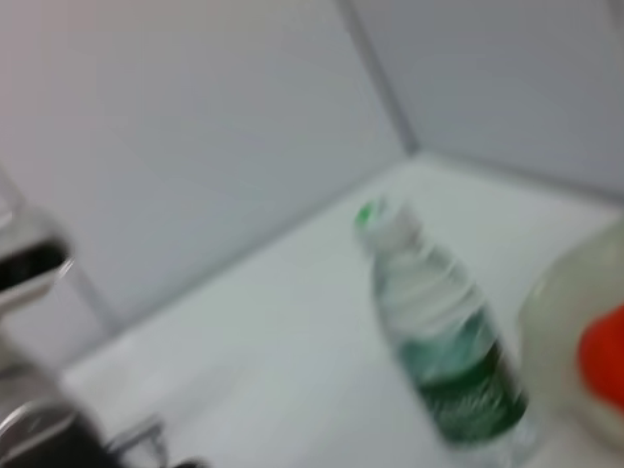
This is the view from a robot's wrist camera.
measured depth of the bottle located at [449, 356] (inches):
16.6
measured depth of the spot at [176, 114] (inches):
33.1
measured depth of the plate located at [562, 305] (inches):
19.5
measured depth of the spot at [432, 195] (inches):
31.2
